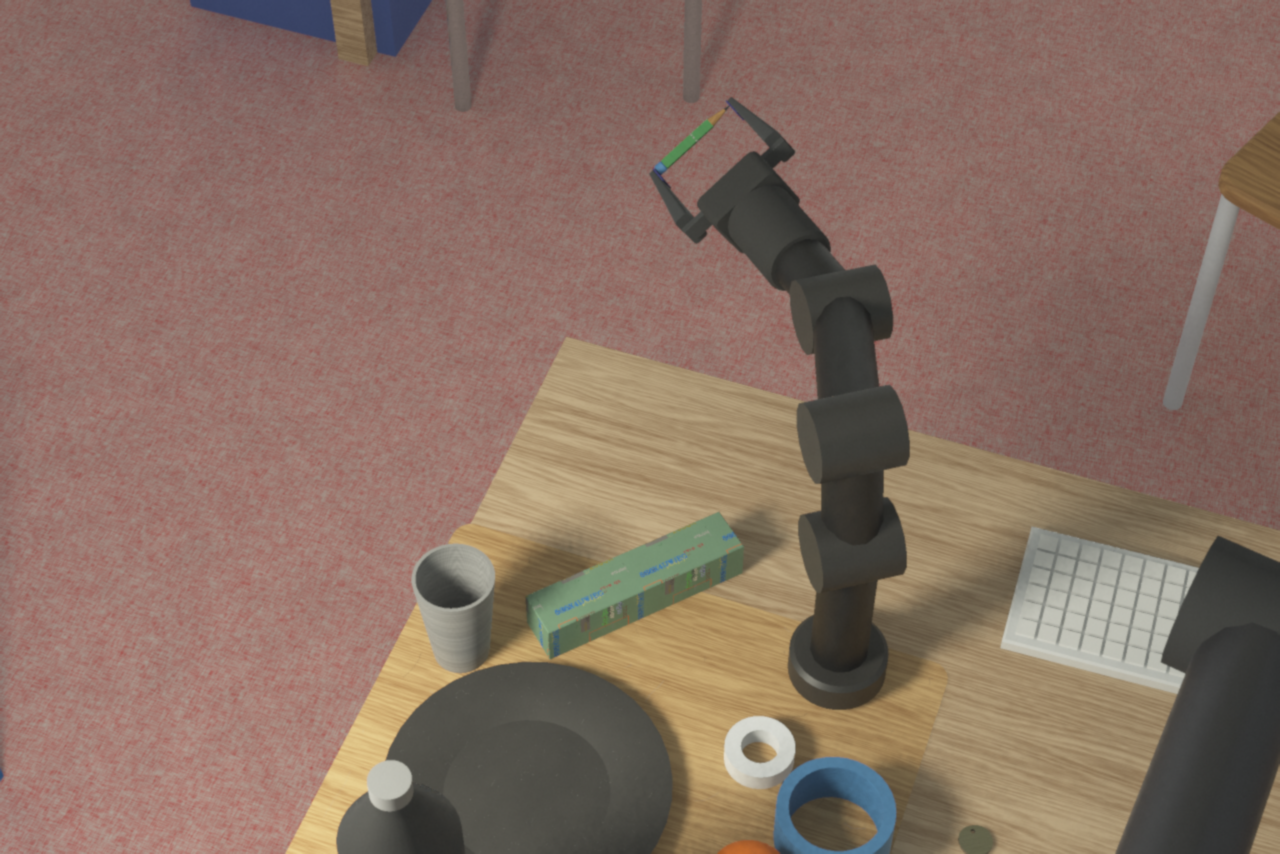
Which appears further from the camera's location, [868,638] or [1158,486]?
[1158,486]

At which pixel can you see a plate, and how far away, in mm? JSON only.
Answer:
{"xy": [541, 761], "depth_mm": 1837}

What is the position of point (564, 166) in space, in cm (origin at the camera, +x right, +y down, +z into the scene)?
(-12.2, -42.3, 357.5)

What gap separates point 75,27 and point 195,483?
3.436 feet

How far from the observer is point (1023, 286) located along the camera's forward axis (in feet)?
11.173

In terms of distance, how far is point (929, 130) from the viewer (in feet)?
11.899

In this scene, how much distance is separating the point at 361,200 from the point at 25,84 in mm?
648

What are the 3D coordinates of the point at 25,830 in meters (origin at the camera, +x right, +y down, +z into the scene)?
(-0.784, 0.515, 2.811)

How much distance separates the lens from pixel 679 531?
1.940 metres

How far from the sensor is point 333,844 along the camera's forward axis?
1.793 meters

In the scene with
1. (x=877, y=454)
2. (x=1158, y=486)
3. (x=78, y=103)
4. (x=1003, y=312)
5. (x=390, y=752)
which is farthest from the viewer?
(x=78, y=103)

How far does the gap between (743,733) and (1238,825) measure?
0.627 metres

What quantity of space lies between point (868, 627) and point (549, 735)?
0.283 m

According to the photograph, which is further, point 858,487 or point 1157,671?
point 1157,671

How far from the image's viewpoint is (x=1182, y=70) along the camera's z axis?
146.40 inches

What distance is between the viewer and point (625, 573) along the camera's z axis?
191.2 cm

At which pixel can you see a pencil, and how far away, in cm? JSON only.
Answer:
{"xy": [688, 142], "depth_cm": 202.0}

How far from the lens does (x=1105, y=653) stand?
188.9 cm

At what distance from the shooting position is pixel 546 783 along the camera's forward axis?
5.984 ft
